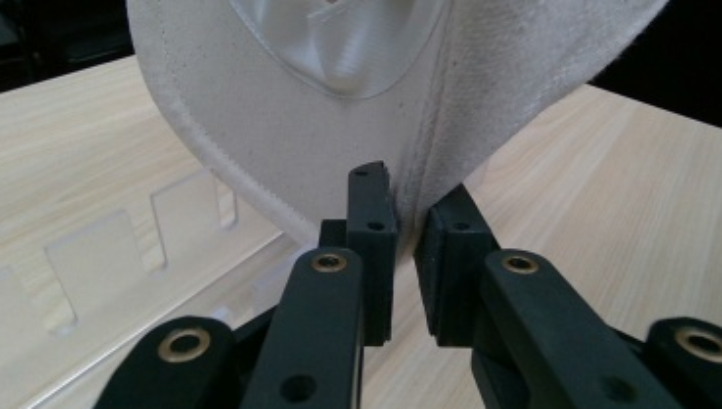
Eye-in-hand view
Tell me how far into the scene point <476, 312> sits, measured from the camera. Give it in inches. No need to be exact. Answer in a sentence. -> The distance between the lens and point <476, 312> is 3 inches.
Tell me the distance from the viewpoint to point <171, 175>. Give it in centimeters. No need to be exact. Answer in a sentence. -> The distance from the camera to point <171, 175> is 29 centimeters.
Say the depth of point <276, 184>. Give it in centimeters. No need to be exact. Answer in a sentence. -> Along the camera's viewing axis, point <276, 184> is 17 centimeters out.
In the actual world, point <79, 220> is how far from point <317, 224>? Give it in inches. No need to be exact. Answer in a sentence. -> Going straight from point <79, 220> to point <317, 224> covers 7 inches.
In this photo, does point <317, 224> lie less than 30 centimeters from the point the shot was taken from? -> yes
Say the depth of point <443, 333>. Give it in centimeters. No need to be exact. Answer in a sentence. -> In this image, the depth of point <443, 333> is roughly 9 centimeters.
